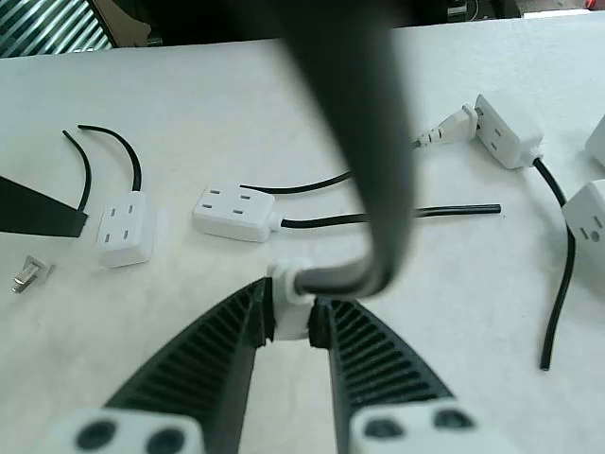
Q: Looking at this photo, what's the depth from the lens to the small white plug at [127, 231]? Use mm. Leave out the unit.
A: 259
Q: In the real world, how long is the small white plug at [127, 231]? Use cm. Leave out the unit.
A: 4.6
